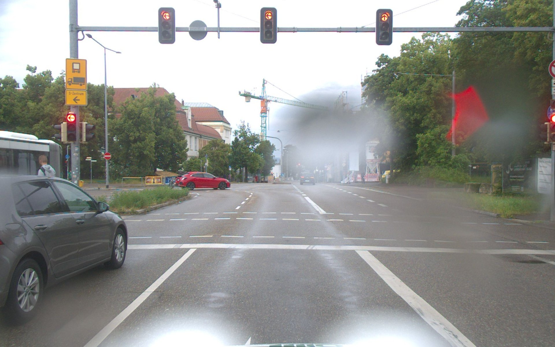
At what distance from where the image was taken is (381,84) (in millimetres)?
51668

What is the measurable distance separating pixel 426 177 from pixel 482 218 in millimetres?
27018

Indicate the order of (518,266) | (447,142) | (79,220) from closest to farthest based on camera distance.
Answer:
(79,220), (518,266), (447,142)

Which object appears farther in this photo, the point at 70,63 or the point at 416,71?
the point at 416,71

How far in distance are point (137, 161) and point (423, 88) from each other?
34.4 meters

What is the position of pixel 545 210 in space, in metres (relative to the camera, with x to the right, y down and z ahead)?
(9.53, 1.36, 16.90)

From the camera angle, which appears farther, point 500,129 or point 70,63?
point 500,129

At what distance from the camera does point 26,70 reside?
64295 millimetres

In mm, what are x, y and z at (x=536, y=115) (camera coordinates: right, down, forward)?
(12381, -2570, 22672)

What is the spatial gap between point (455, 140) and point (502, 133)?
17.9m

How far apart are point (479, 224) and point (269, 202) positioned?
1035 centimetres

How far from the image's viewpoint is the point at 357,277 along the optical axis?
21.5ft

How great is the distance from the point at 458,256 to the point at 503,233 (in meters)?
4.19

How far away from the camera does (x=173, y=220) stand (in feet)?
45.7

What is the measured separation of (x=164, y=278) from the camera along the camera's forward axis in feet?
21.3

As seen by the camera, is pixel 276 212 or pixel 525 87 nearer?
pixel 276 212

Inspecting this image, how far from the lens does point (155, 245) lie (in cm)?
939

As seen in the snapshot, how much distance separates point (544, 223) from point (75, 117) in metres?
54.5

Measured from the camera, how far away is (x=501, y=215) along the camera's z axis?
1664 centimetres

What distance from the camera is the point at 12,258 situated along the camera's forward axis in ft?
14.4

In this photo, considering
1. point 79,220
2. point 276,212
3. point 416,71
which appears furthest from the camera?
point 416,71

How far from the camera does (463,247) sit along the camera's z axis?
9.56 meters

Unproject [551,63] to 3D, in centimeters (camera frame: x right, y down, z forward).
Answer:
(828, -312, 1430)
